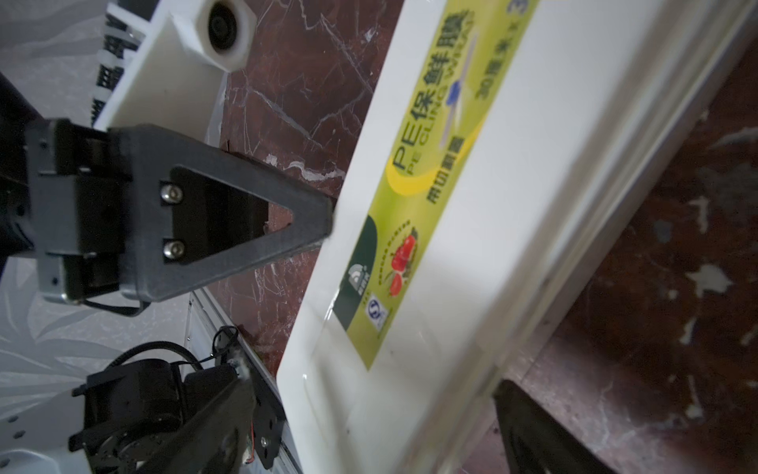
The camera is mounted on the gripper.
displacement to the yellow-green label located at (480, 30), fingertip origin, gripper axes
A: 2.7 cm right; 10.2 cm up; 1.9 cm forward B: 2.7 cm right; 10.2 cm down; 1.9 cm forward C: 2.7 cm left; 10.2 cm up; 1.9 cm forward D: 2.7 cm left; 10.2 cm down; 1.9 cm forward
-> A
